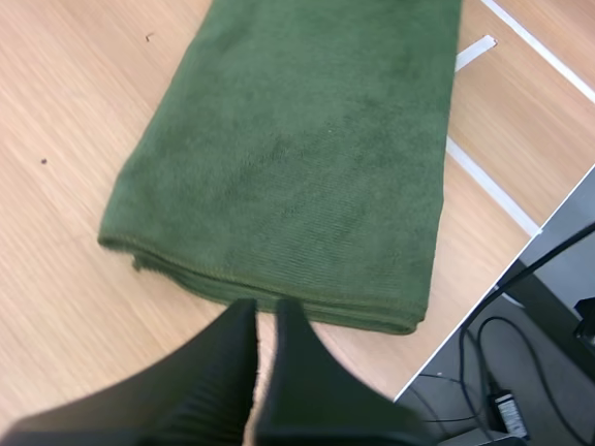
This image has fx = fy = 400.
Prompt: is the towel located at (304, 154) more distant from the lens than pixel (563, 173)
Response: no

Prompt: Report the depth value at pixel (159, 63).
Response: About 28.9cm.

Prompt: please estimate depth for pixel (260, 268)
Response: The camera is 24.2cm from pixel (260, 268).

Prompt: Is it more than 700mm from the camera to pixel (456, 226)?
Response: no

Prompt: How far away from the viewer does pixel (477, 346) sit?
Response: It's roughly 99.3cm from the lens.

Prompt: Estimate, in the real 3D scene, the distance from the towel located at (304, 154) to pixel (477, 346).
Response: Close to 92.2cm.

